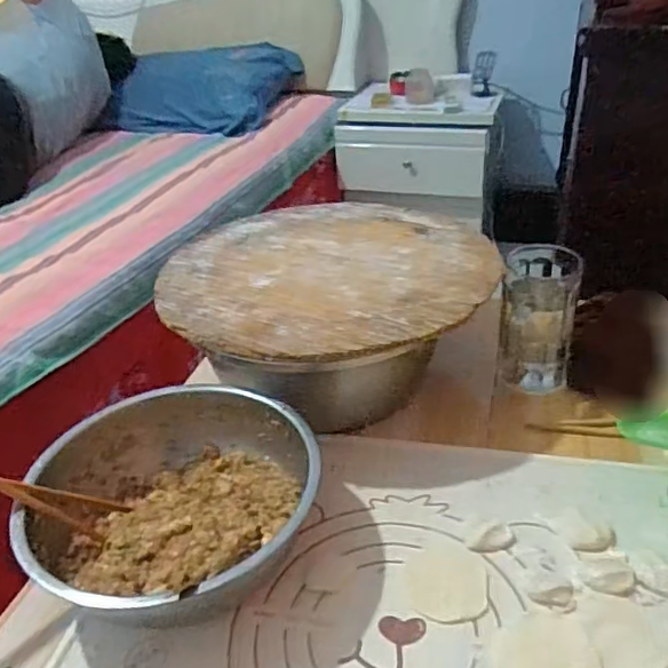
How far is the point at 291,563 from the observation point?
0.52 m

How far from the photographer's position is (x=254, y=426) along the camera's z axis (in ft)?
2.05

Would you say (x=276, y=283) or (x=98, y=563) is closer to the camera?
(x=98, y=563)

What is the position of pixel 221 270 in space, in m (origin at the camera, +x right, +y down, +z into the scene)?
(-0.123, -0.069, 0.703)

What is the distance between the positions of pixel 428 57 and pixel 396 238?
1.57 meters

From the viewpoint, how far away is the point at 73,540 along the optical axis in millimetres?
512

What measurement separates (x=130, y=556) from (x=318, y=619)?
150 millimetres

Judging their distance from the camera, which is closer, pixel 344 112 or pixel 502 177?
pixel 344 112

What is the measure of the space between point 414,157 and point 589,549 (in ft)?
4.95

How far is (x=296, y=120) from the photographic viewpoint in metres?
1.83

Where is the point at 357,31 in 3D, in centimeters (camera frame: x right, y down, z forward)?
(7.4, -95.3, 203.0)

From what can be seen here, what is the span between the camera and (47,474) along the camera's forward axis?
0.54 metres

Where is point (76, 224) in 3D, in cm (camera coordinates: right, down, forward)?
(-51.5, -21.8, 128.7)

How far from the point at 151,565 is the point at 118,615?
5.0 centimetres

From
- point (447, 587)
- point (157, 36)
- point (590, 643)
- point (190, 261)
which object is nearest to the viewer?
point (590, 643)

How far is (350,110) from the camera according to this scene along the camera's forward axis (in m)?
1.85

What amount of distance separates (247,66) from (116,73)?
394 millimetres

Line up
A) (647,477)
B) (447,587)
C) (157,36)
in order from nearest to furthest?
(447,587), (647,477), (157,36)

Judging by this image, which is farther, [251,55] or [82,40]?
[251,55]

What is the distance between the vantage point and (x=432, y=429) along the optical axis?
0.65 metres

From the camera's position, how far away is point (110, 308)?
42.61 inches

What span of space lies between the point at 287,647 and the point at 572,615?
8.07 inches

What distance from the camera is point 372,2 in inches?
80.99
